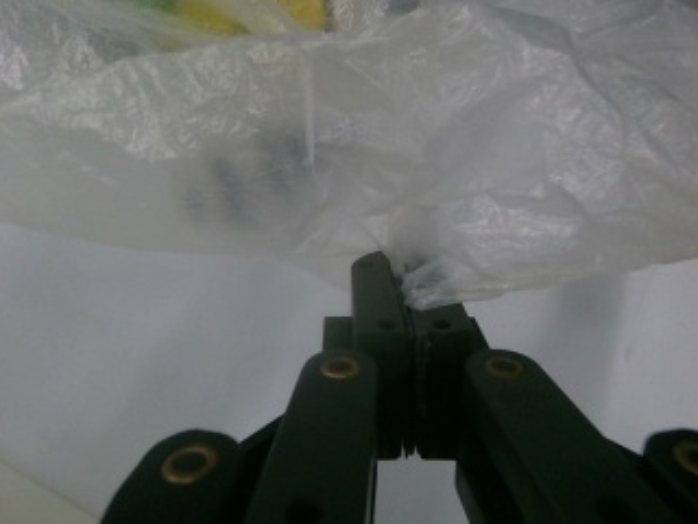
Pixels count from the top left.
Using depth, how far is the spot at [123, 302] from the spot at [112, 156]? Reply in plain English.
Straight-line distance, the spot at [123, 302] to the spot at [112, 156]: 5.9 centimetres.
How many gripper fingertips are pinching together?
Two gripper fingertips are pinching together.
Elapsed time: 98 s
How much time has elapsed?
98 seconds
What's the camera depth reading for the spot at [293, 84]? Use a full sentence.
The estimated depth of the spot at [293, 84] from the camera is 12.3 centimetres.
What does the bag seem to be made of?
It seems to be made of thin, translucent plastic.
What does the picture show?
A black gripper is pinching the edge of a crumpled, see-through plastic bag above a pale surface, with some yellow and green showing at the top.
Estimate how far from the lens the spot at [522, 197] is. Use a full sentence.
In this image, the depth of the spot at [522, 197] is roughly 9.6 centimetres.
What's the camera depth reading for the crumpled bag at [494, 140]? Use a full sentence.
The crumpled bag at [494, 140] has a depth from the camera of 10.2 centimetres.
